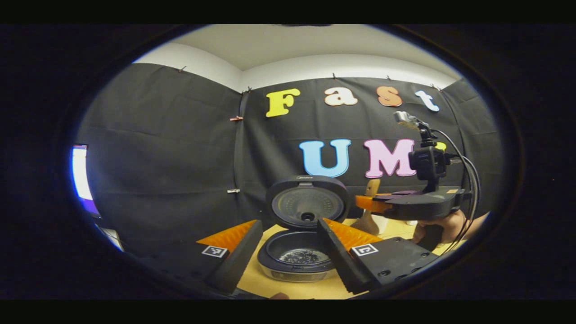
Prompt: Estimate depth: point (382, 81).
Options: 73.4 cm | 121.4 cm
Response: 73.4 cm

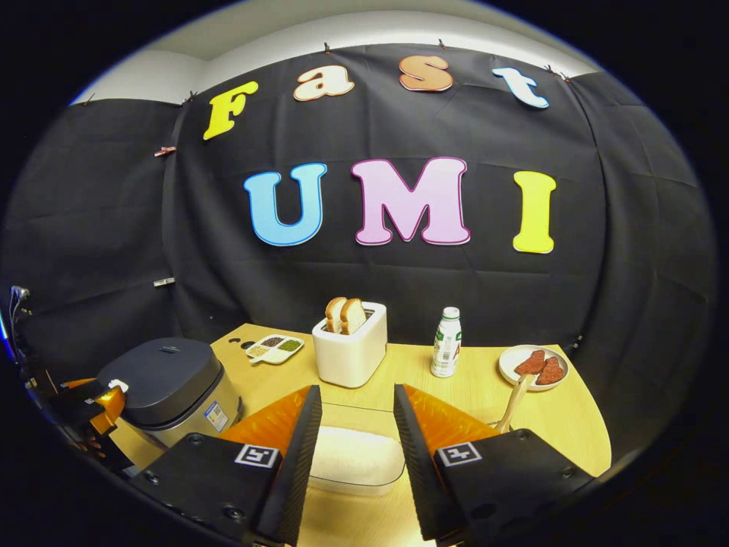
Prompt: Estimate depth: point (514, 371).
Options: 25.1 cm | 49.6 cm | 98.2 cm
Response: 49.6 cm

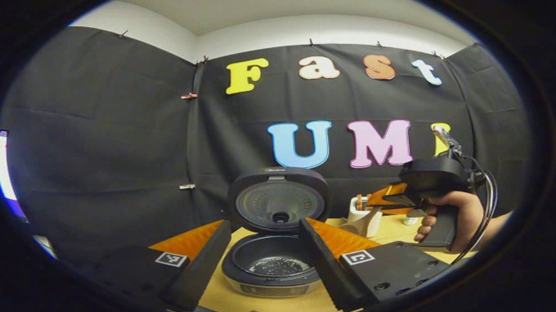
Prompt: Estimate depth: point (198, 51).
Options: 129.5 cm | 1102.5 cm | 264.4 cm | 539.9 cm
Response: 129.5 cm

